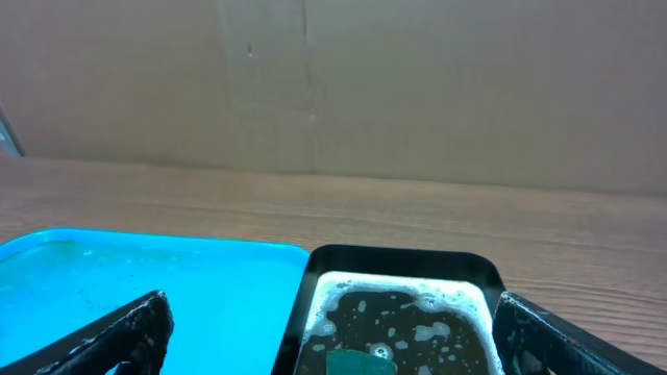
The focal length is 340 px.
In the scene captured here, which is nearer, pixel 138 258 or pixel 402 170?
pixel 138 258

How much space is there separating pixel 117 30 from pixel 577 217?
838 mm

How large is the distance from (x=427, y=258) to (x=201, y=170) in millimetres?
517

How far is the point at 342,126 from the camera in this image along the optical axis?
23.97 inches

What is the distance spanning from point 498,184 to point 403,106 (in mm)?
220

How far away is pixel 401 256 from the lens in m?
0.367

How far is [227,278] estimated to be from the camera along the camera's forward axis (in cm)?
38.5

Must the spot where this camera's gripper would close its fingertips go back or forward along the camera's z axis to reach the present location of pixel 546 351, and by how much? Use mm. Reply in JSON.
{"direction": "back", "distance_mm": 22}

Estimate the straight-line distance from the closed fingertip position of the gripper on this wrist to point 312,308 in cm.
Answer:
25.7

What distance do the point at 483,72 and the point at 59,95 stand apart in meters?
0.838

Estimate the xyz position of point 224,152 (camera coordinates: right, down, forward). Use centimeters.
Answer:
(-21.6, -6.8, 68.9)

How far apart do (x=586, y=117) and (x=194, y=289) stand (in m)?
0.605

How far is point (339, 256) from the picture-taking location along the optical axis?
1.234 ft

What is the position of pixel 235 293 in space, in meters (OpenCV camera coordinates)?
(-0.103, 0.115, 0.363)

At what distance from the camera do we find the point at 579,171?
55.5 cm

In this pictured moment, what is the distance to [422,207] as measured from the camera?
534mm

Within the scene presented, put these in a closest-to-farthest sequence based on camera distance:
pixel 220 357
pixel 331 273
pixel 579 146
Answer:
pixel 220 357
pixel 331 273
pixel 579 146

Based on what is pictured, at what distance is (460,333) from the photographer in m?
0.303

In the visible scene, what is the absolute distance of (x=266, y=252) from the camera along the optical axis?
41.7cm

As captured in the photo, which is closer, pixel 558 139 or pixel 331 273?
pixel 331 273

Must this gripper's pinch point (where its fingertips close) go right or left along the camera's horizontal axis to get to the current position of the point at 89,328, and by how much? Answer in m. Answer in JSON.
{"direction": "left", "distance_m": 0.051}

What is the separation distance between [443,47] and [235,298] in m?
0.459

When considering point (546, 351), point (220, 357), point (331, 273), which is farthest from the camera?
point (331, 273)

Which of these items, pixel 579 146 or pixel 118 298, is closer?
pixel 118 298

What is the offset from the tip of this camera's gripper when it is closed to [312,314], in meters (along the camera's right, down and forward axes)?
(-0.018, 0.090, 0.235)

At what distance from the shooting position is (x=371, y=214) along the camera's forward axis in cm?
51.8

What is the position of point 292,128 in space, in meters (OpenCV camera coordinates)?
(-0.071, -0.107, 0.632)
